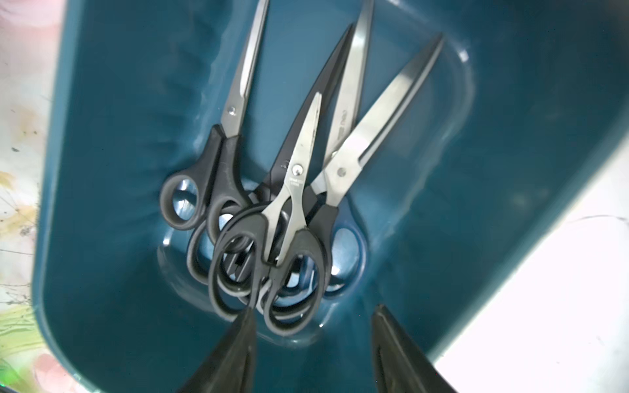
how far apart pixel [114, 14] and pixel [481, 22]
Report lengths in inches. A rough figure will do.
6 in
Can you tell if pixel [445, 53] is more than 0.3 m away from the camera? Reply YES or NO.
NO
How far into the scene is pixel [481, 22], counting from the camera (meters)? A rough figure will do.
0.10 m
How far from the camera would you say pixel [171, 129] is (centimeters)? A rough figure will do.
13 cm
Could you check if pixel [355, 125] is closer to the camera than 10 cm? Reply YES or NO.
NO
